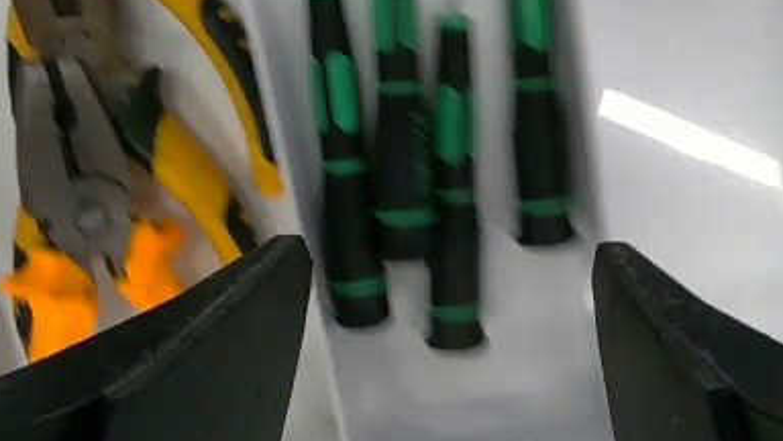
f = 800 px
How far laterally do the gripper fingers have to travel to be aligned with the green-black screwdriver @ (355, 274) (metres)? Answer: Left 0.030m.
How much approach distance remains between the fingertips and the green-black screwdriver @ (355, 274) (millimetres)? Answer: 37mm.
